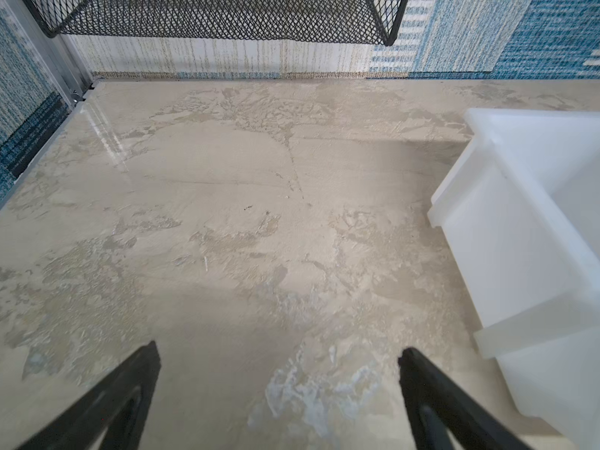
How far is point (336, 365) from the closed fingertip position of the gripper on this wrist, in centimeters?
7.6

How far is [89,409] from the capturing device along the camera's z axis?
62 millimetres

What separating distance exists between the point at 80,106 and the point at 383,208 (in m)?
0.381

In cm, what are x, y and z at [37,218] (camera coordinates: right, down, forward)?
(-22.6, -0.5, 20.0)

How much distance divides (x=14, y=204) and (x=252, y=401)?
0.263 m

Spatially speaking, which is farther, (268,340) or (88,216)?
(88,216)

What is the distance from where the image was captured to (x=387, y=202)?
0.764 ft

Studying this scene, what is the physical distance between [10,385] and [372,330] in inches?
8.63

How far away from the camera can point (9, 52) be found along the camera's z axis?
26.0 centimetres

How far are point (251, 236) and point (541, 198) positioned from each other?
0.575 ft

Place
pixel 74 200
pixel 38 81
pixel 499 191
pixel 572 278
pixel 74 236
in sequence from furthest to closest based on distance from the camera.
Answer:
1. pixel 38 81
2. pixel 74 200
3. pixel 74 236
4. pixel 499 191
5. pixel 572 278

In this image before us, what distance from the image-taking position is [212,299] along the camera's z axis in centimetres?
17.3

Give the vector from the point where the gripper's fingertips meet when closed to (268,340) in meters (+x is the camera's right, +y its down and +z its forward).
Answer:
(-0.013, 0.020, 0.067)

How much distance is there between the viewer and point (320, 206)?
8.90 inches

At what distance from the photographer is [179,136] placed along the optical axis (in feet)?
0.886

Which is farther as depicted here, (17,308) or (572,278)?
(17,308)

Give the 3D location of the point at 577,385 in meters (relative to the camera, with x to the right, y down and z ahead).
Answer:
(0.117, 0.063, 0.118)

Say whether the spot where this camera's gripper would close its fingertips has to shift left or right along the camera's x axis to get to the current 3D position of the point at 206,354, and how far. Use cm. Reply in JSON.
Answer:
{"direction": "left", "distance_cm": 5.1}

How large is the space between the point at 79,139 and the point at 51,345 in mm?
217

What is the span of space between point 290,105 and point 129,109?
200mm

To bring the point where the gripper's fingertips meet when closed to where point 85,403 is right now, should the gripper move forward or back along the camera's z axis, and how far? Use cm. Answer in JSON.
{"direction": "back", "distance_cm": 3.1}

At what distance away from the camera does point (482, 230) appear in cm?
16.7

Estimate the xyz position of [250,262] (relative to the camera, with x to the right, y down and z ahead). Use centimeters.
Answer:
(-3.9, 2.6, 19.1)

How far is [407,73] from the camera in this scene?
37.6 centimetres

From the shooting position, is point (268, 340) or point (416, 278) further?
point (416, 278)

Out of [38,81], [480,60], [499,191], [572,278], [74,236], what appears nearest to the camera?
[572,278]

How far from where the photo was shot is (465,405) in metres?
0.070
